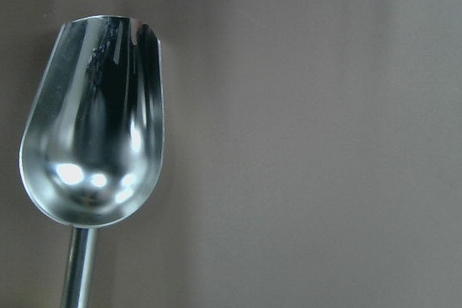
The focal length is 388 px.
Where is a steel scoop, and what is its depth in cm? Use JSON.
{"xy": [92, 132], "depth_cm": 27.3}
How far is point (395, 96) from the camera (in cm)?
29.4
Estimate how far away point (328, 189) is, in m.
0.306
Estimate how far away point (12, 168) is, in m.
0.307
